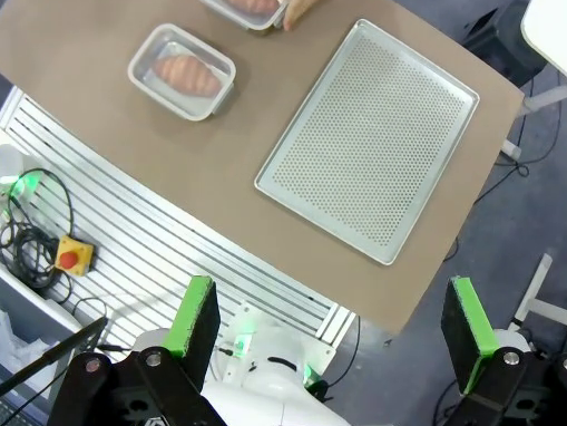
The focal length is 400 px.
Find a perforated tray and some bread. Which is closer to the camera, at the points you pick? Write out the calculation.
Perforated tray: at (358, 161), depth ≈ 77.7 cm
Bread: at (185, 74), depth ≈ 70.6 cm
Depths: 70.6 < 77.7
Answer: bread
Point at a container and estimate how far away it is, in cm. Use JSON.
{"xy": [167, 41], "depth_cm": 73.0}
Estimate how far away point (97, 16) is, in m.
0.731
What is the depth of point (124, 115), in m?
0.727
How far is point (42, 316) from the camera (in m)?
0.755
